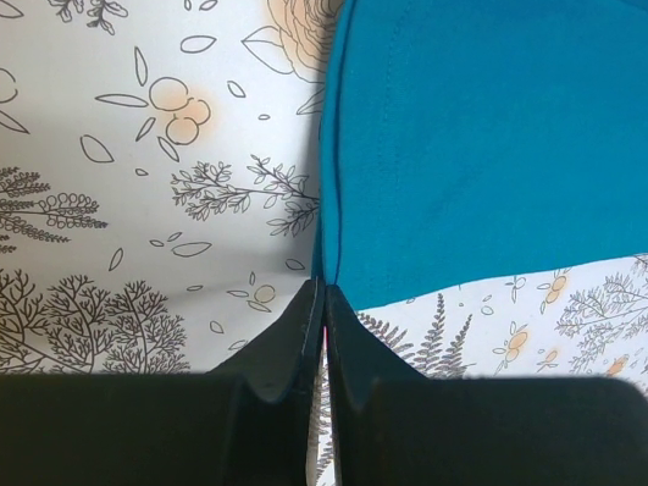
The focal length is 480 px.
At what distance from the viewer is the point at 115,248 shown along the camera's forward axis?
132 millimetres

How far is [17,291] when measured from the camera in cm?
12.5

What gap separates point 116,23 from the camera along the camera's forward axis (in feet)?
0.351

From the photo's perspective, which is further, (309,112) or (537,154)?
(537,154)

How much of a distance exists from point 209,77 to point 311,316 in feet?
0.215

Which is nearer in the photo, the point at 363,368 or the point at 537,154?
the point at 363,368

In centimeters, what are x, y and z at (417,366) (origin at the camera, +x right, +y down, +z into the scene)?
(4.4, 5.7, 22.2)

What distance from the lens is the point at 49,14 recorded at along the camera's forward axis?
0.330 ft

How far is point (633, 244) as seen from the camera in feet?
0.801

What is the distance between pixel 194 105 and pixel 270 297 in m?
0.069

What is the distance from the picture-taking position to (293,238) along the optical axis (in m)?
0.157

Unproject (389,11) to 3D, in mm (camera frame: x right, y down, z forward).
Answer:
(18, -64, 131)

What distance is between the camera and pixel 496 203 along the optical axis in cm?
18.7

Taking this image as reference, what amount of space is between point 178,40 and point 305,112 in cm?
4.0

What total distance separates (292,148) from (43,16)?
0.068m

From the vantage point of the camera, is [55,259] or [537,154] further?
[537,154]

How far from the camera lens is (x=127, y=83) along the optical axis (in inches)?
4.48

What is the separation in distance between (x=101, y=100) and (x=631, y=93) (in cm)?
19.8

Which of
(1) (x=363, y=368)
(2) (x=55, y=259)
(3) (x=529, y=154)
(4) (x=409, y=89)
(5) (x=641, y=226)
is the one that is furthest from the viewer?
(5) (x=641, y=226)

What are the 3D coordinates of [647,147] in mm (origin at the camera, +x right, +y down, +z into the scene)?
(147, -44, 214)

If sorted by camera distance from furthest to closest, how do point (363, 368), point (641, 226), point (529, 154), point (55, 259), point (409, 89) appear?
point (641, 226) > point (529, 154) > point (409, 89) > point (55, 259) > point (363, 368)

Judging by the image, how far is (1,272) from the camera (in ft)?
0.398

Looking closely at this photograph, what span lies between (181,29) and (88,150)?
3.7 centimetres
